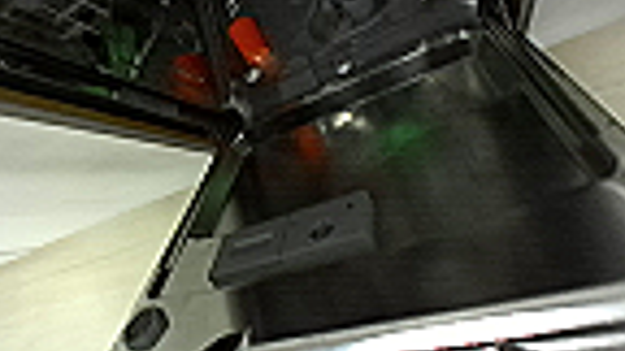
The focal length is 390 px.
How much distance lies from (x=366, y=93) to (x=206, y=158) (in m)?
0.374

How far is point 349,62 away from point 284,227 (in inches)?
18.72

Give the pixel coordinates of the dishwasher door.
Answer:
(414, 184)

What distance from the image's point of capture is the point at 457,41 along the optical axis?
2.221 ft

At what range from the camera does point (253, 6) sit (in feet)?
3.111

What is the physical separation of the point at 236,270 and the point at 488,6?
0.587 metres

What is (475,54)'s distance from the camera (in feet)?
2.087

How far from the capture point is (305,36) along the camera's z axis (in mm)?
885

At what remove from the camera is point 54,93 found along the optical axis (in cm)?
55.2

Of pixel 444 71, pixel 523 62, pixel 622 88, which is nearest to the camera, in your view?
pixel 523 62

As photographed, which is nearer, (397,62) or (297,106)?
(397,62)

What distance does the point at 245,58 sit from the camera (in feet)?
3.076

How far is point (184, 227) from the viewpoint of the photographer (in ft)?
2.080

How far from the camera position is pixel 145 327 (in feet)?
1.479

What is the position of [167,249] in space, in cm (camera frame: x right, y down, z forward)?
(-22.3, 11.4, 59.9)

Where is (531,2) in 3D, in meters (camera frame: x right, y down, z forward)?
(0.345, -0.274, 0.621)

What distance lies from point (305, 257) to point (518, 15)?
51.7cm

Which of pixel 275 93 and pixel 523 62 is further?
pixel 275 93
